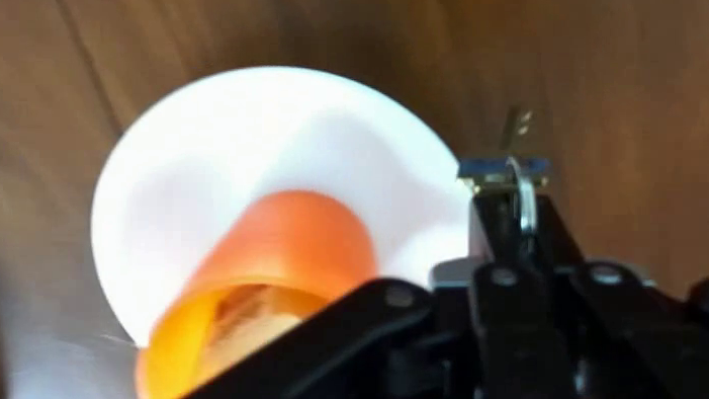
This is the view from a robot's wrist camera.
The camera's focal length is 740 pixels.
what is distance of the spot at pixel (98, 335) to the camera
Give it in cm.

Roughly 32.1 centimeters from the viewpoint.

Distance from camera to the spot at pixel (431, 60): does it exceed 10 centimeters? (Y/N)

Y

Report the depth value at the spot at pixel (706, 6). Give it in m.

0.248 meters, roughly.

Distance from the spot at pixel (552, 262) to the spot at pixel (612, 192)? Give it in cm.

I get 15.5 centimeters.

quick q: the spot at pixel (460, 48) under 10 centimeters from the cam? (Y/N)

N

